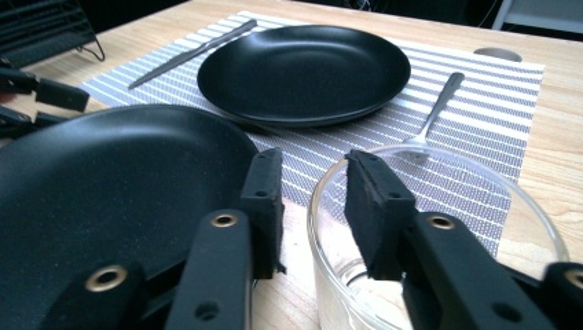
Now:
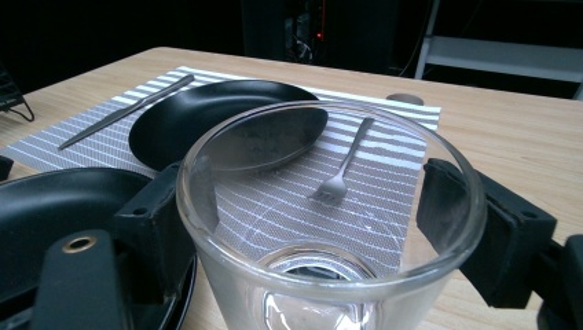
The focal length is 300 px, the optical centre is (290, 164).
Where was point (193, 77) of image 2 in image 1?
[255, 22]
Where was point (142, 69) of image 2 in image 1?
[203, 13]
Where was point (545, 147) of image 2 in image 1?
out of view
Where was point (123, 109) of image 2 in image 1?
[186, 52]
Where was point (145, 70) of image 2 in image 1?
[205, 15]
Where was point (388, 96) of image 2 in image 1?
[476, 51]
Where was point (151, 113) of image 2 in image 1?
[217, 56]
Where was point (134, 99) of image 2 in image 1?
[197, 43]
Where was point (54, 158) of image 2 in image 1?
[125, 97]
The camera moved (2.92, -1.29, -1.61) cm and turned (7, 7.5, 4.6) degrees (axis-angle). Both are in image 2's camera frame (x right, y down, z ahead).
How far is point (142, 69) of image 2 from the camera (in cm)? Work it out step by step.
In image 1: (203, 13)
Lens distortion: small
Corrected for the turn = (203, 13) rotated by (-7, -7.5, -4.6) degrees = (154, 59)
Disparity in x = 154 - 142 = 12 px
Pixels from centre = 154 - 290 = -136 px
Depth = (focal length × move right - pixels from centre × move ahead) / disparity = (300 × 2.92 - (-136) × (-1.61)) / 12 = (876 - 218.96) / 12 = 657.04 / 12 = 54.8 cm
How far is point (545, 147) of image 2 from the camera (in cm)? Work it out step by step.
In image 1: out of view, so can't triangulate
Depth ≈ 30.8 cm
